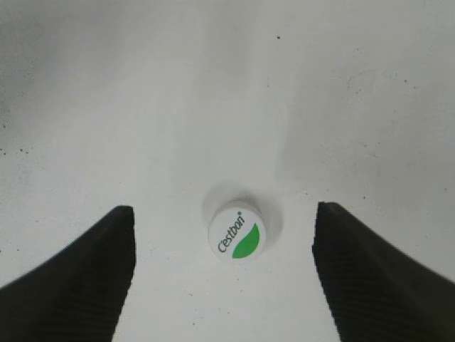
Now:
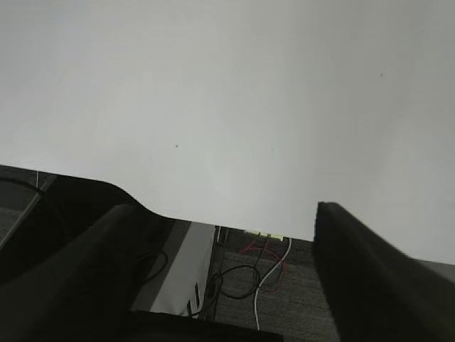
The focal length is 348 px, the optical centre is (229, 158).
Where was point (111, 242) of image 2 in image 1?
on the gripper
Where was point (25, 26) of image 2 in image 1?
out of view
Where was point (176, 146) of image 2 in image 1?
out of view
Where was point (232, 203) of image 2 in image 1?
out of view
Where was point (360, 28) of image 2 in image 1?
out of view
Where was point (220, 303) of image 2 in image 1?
out of view
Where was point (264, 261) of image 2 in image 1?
out of view
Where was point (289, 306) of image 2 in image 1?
out of view
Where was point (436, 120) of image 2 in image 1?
out of view
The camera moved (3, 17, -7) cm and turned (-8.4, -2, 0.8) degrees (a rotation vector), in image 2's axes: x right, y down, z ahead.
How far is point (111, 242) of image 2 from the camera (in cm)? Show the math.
Match in image 1: it moves with the camera, so can't triangulate
Depth ~ 9.8 cm
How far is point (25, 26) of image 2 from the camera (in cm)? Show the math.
Match in image 1: out of view, so can't triangulate
Depth ~ 29.1 cm
